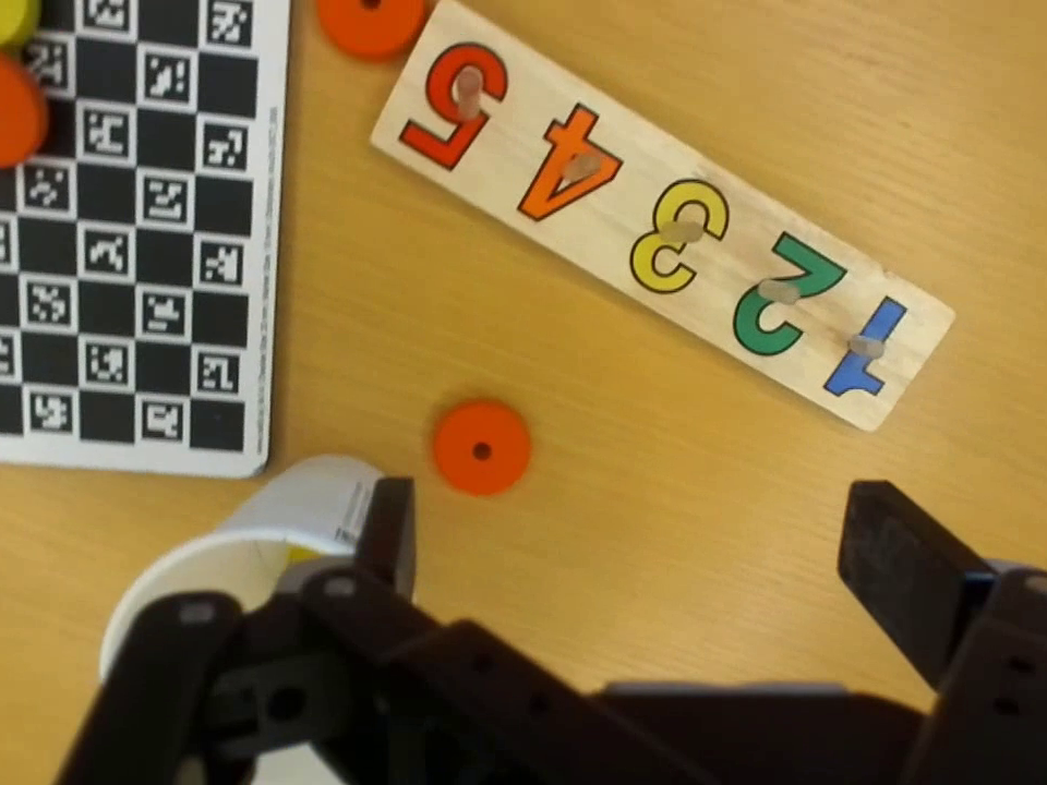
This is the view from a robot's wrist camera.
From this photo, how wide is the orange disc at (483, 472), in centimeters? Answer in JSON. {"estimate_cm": 3.9}
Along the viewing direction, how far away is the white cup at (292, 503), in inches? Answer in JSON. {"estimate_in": 9.4}
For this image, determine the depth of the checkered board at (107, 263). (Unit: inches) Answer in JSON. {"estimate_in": 11.1}
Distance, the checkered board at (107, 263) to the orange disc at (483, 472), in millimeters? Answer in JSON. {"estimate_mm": 155}
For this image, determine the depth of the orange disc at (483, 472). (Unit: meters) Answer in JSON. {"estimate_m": 0.305}
